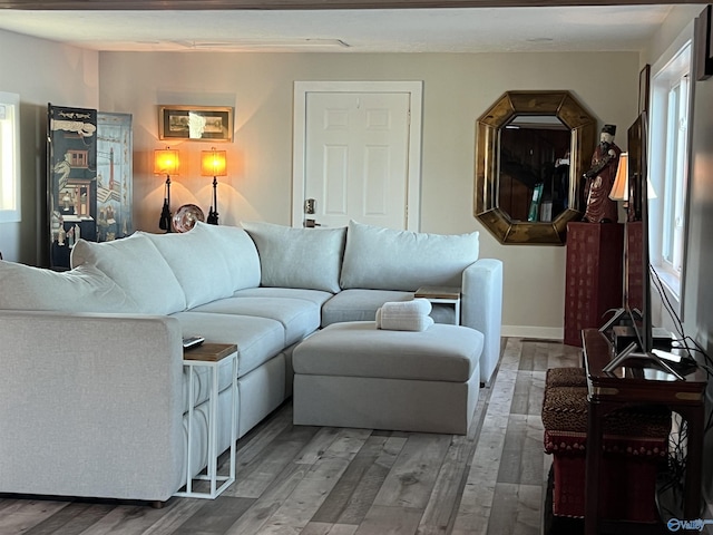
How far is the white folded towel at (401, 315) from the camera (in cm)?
496.9
